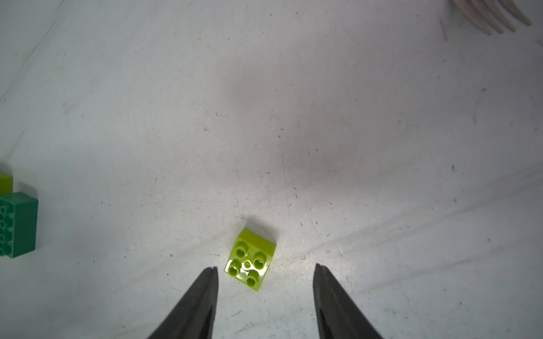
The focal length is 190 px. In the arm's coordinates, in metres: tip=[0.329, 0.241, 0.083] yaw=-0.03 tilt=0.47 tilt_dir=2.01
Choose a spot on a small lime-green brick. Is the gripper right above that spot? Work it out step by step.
Small lime-green brick: at (251, 254)
Going straight down, the gripper lands at: (283, 229)
Gap right in the image ≈ -0.022 m
Gap up in the image ≈ -0.014 m
Image right, in the arm's axes = (cos(yaw), sin(yaw)) = (cos(-0.03), sin(-0.03)) = (1.000, -0.030)
Image up, in the arm's axes = (-sin(yaw), cos(yaw)) = (0.030, 1.000)
Move = gap right × image right + gap up × image up = -0.022 × (1.000, -0.030) + (-0.014) × (0.030, 1.000) = (-0.022, -0.013) m
New position = tip + move = (0.329, 0.241) + (-0.022, -0.013) = (0.307, 0.228) m
Length of the move = √((-0.022)² + (-0.013)²) = 0.026 m
Lined up (within 0.02 m)? 0.026 ≥ 0.02, so no
